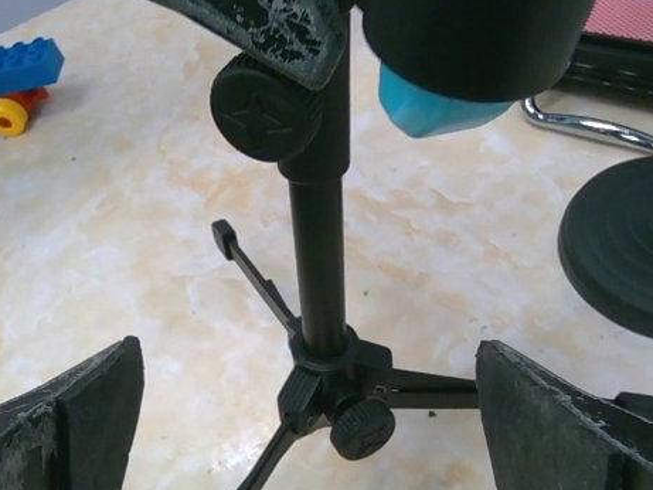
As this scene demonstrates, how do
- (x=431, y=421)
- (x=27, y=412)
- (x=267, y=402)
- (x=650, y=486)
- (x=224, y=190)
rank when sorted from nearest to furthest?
(x=650, y=486) < (x=27, y=412) < (x=431, y=421) < (x=267, y=402) < (x=224, y=190)

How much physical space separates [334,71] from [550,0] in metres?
0.042

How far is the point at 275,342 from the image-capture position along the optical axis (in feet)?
1.026

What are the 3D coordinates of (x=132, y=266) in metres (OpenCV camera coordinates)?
(-0.116, 0.013, 0.366)

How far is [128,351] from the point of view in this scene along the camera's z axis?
0.138m

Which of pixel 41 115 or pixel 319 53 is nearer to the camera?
pixel 319 53

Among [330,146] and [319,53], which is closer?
[319,53]

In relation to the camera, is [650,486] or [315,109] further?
[315,109]

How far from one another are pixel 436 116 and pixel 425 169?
288 mm

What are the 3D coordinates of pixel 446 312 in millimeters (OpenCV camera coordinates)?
(60, 34, 305)

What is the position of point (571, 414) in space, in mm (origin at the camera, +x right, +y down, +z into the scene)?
(39, 27, 97)

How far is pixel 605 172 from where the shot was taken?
1.069 feet

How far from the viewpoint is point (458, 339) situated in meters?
0.295

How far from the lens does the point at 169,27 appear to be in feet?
1.777

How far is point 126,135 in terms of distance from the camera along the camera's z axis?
17.79 inches

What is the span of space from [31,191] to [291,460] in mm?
283

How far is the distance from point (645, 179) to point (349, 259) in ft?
0.522

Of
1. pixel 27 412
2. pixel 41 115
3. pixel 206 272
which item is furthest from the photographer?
pixel 41 115

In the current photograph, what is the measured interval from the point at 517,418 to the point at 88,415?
0.082m

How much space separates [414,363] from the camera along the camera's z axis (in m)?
0.291

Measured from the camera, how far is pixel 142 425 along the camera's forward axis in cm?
29.6

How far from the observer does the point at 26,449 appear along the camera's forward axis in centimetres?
8.9
